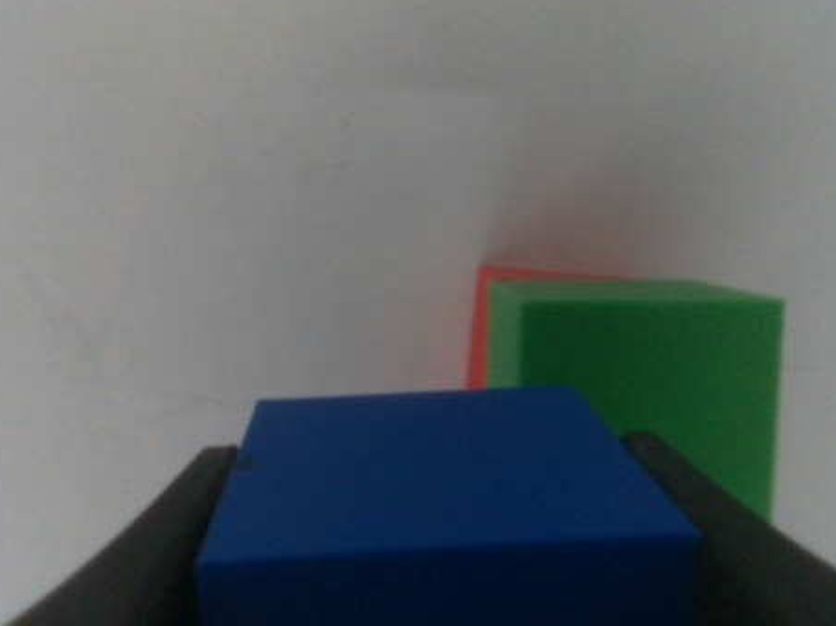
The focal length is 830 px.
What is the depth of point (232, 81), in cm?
23.8
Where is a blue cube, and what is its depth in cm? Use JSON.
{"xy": [432, 507], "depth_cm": 9.9}
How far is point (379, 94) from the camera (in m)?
0.239
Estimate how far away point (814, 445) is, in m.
0.253
